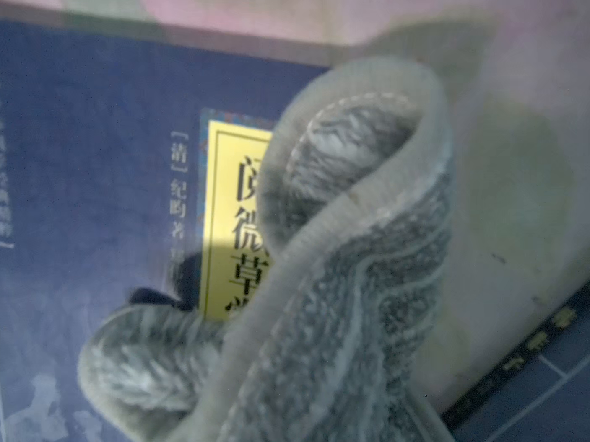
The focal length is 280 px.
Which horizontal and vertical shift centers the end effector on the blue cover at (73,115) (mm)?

Left: 63 millimeters, then up: 81 millimeters

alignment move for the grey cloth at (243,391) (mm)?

Left: 10 millimeters, then up: 41 millimeters

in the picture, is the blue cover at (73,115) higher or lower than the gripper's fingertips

Higher

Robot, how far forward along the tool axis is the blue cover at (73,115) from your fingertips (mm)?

Roughly 22 millimeters

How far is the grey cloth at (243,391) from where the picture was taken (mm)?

Roughly 52 millimeters

